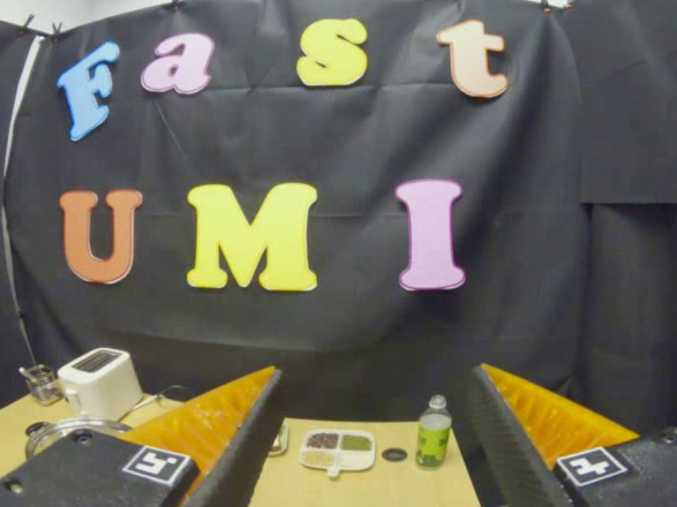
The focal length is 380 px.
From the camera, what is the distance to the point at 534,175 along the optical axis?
852 mm

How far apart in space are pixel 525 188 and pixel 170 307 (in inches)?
40.42

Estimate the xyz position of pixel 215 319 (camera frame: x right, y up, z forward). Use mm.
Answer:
(-340, -209, 969)

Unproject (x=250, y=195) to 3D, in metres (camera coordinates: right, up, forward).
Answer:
(-0.232, 0.170, 0.945)

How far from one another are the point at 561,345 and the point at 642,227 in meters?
0.445

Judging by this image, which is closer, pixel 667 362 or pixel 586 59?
pixel 667 362

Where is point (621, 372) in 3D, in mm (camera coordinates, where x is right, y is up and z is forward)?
(664, -345, 658)

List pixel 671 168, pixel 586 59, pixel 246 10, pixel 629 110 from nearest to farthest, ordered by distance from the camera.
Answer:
pixel 671 168 → pixel 629 110 → pixel 586 59 → pixel 246 10

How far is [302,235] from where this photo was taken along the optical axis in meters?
0.943

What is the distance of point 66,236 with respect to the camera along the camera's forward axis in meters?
0.884

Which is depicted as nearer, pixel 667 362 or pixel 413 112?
pixel 667 362

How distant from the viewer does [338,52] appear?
34.88 inches

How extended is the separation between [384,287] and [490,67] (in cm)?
75.0

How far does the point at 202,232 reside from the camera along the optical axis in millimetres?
957

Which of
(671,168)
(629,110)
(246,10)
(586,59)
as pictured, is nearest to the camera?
(671,168)

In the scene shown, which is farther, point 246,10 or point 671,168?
point 246,10

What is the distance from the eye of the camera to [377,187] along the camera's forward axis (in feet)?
2.990

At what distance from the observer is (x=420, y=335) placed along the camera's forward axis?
36.80 inches

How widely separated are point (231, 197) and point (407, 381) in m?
0.738

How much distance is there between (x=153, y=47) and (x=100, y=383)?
1102 millimetres

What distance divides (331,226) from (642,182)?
0.770 metres

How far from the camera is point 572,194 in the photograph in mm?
839

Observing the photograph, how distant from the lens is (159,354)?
955 millimetres
